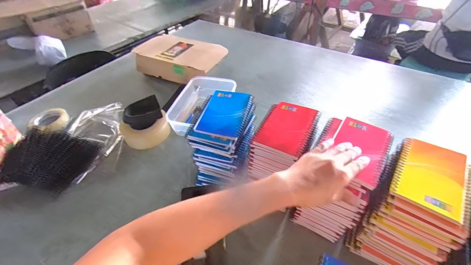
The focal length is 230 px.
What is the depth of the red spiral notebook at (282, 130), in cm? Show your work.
Edge pixels: (261, 123), (311, 142)
Physical size ~ 10.1 cm
Size in pixels = sqrt((311 - 261)**2 + (142 - 123)**2) = 53 px
Distance = focal length * physical size / size in pixels = 230 * 10.1 / 53 = 43.8 cm
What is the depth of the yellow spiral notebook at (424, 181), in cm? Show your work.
Edge pixels: (394, 171), (465, 193)
Physical size ~ 10.8 cm
Size in pixels = sqrt((465 - 394)**2 + (193 - 171)**2) = 74 px
Distance = focal length * physical size / size in pixels = 230 * 10.8 / 74 = 33.6 cm
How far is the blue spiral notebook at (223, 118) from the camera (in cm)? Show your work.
Edge pixels: (194, 130), (251, 95)
Physical size ~ 13.4 cm
Size in pixels = sqrt((251 - 194)**2 + (130 - 95)**2) = 67 px
Distance = focal length * physical size / size in pixels = 230 * 13.4 / 67 = 46.0 cm
